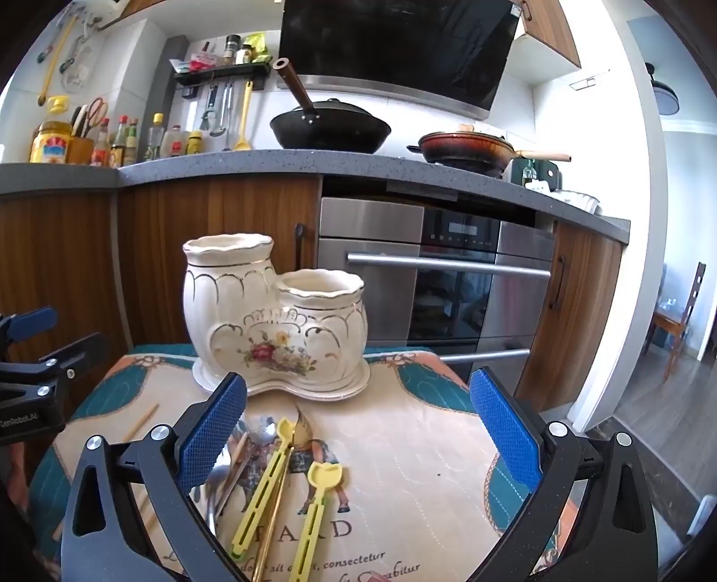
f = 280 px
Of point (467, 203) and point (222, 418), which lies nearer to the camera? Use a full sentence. From the camera's viewpoint, the closer of point (467, 203) and point (222, 418) is point (222, 418).
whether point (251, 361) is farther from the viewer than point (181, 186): No.
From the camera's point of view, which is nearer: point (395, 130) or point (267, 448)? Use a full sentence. Looking at point (395, 130) and point (267, 448), the camera sits closer to point (267, 448).
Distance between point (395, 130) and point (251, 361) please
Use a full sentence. The segment joining point (395, 130) and point (251, 361) has a length of 104.5 cm.
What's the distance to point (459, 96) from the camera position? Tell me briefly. The depth at point (459, 96) is 85.6 cm.
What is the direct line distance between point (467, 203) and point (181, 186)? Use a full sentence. Measured point to point, point (467, 203) and point (181, 186) are 64.0 cm apart.
